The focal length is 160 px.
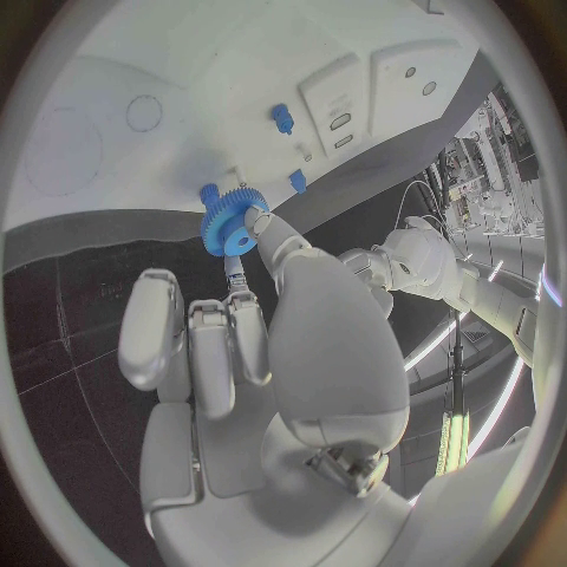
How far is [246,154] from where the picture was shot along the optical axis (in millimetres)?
141

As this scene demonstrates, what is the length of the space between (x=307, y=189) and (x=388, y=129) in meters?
0.17

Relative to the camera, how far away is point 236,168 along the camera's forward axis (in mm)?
153

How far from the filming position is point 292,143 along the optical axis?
15.3cm

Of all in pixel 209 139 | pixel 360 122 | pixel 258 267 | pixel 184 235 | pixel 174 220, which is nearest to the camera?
pixel 209 139

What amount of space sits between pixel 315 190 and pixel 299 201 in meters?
0.04

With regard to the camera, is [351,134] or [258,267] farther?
[258,267]

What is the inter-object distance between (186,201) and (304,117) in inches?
5.73

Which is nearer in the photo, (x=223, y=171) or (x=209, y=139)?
(x=209, y=139)

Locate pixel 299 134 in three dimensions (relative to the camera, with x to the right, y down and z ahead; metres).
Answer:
(0.023, -0.127, 0.142)

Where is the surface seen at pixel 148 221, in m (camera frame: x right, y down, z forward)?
(-0.154, -0.058, 0.147)

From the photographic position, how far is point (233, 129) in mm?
106

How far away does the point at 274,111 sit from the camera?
0.345 feet

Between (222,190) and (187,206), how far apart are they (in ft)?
0.15

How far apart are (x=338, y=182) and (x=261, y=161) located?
216mm

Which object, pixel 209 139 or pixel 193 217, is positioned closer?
pixel 209 139

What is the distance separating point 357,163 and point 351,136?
11.1 cm

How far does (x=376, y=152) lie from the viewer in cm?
22.1

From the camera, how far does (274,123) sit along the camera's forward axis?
0.386 ft

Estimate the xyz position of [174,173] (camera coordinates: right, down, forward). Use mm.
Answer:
(-94, -80, 114)

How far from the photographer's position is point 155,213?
143 millimetres

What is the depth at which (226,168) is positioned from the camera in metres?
0.15

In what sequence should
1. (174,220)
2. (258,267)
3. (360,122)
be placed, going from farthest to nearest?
1. (258,267)
2. (174,220)
3. (360,122)
